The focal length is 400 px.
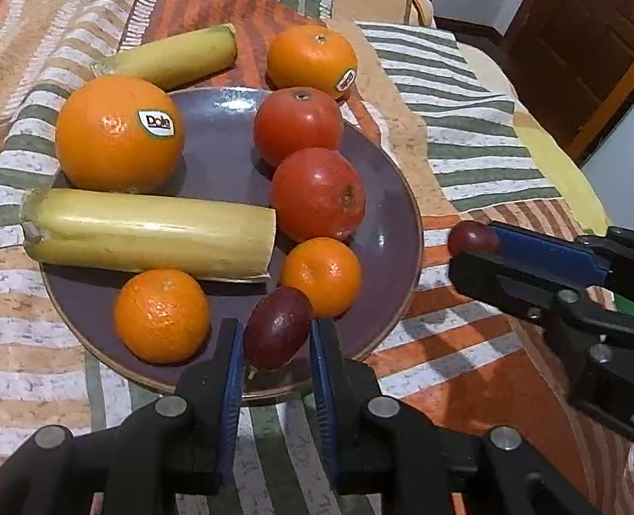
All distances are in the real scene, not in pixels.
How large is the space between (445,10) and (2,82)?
80.01 inches

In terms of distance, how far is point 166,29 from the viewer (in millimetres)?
266

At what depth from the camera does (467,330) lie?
200mm

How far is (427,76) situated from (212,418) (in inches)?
13.40

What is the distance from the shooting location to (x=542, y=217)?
266 millimetres

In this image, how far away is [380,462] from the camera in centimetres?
6.9

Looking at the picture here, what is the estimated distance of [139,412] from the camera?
0.073 m

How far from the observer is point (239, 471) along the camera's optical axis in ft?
0.453

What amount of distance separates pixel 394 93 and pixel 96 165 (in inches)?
9.08

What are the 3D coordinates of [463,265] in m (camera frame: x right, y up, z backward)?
(0.053, -0.004, -0.139)

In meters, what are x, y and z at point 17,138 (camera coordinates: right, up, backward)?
(-0.167, 0.065, -0.172)

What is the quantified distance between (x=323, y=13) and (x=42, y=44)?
0.298 meters

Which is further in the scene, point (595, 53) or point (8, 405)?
point (595, 53)

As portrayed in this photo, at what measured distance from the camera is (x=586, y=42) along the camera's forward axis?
1.382 metres

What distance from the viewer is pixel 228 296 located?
178 mm

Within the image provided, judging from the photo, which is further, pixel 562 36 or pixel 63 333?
pixel 562 36
